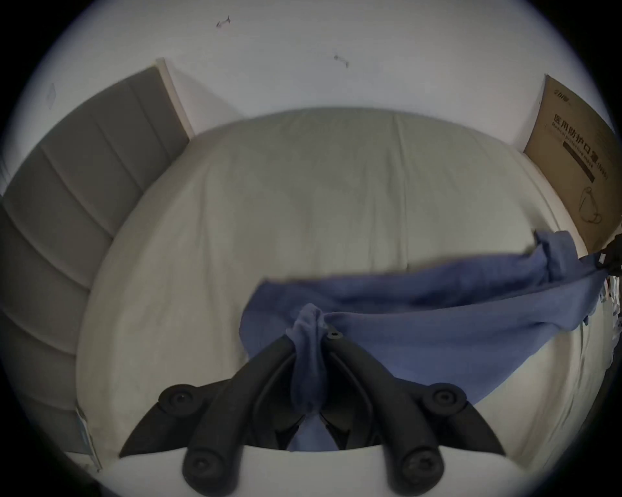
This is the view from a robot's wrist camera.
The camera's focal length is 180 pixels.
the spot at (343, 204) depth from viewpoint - 8.2 inches
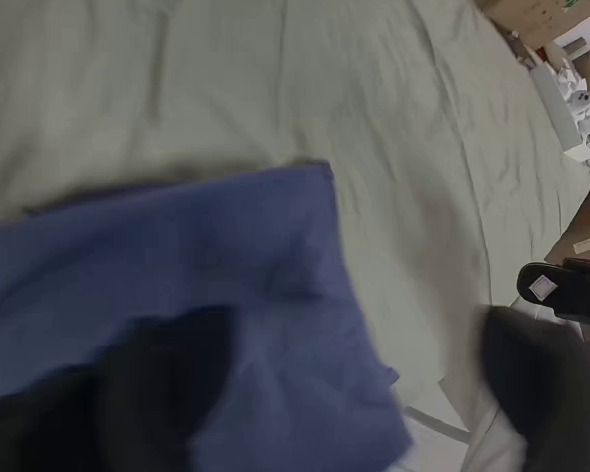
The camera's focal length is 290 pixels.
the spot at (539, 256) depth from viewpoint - 13.2 inches
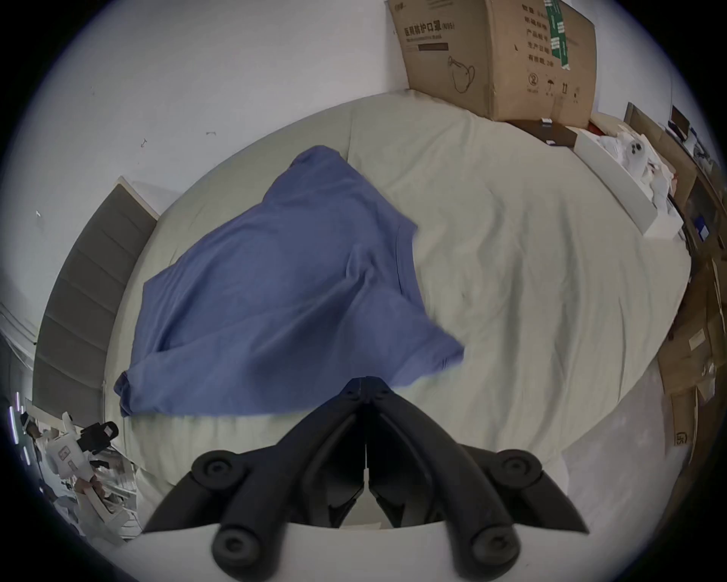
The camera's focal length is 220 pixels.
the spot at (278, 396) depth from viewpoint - 7.5 inches
